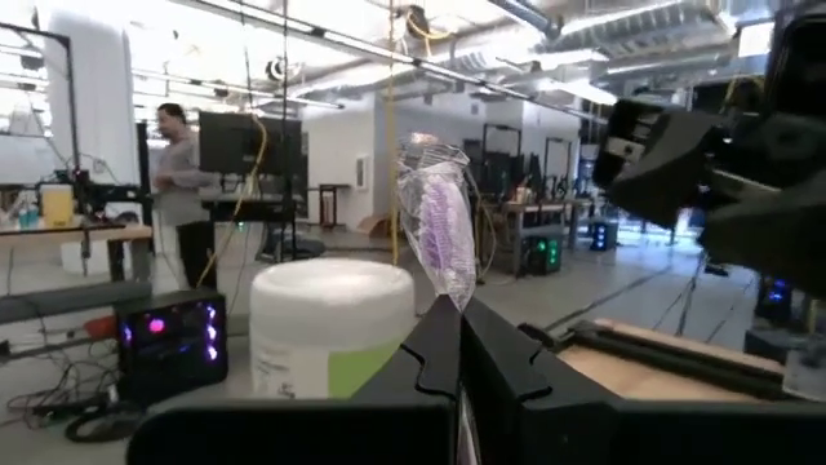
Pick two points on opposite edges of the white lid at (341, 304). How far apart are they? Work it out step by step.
Actual span ≈ 9.8 cm
Edges: (251, 304), (413, 304)
Apparent span = 413 - 251 = 162 px
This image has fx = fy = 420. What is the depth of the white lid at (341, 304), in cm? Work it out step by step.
Depth = focal length * actual span / apparent span = 420 * 9.8 / 162 = 25.4 cm
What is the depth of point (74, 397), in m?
2.019
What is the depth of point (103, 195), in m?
2.224
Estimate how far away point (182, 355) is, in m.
2.182
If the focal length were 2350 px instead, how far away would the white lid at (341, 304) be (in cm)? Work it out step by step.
Depth = focal length * actual span / apparent span = 2350 * 9.8 / 162 = 142.2 cm
